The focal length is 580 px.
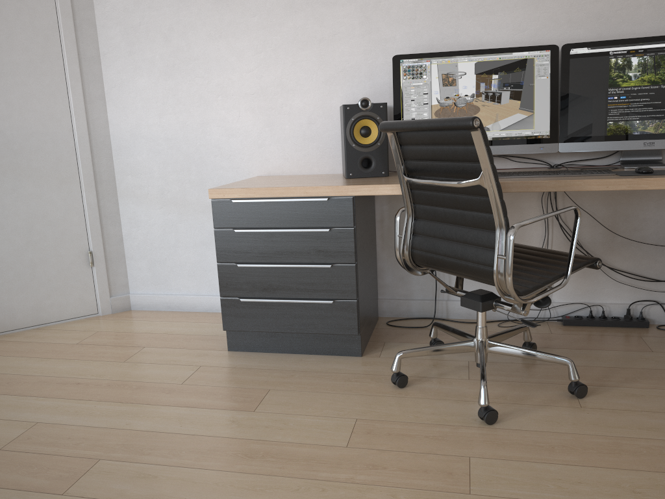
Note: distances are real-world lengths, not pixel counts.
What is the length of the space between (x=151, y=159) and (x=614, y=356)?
2.46 metres

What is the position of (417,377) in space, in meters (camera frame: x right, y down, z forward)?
(0.33, 0.51, 2.27)

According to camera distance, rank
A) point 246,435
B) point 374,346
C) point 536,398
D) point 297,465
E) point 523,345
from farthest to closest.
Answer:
point 374,346
point 523,345
point 536,398
point 246,435
point 297,465

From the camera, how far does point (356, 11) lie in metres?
2.73

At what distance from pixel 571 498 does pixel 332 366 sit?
1.12 m

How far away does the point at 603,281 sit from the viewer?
8.99 ft

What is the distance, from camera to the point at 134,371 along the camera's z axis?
2459 millimetres

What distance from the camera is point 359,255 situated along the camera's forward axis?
2.43 metres

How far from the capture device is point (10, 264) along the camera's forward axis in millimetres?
2985

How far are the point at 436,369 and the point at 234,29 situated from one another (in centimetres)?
190

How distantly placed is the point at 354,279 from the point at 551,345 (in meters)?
0.93

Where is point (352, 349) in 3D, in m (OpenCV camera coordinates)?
(0.09, 0.44, 2.50)

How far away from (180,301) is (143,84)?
119 cm

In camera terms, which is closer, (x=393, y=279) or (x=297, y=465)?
(x=297, y=465)

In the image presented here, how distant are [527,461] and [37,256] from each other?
2.60 metres

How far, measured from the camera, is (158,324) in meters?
3.06

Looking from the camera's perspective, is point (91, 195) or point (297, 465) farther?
point (91, 195)

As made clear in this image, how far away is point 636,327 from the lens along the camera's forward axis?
2.69m

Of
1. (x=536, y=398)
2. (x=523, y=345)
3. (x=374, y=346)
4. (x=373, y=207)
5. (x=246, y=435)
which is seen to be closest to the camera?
(x=246, y=435)

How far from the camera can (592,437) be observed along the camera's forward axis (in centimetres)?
179

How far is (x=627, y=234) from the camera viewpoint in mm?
2673

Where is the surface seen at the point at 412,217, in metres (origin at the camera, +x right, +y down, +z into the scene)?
(0.31, -0.12, 2.19)

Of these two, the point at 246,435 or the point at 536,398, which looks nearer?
the point at 246,435
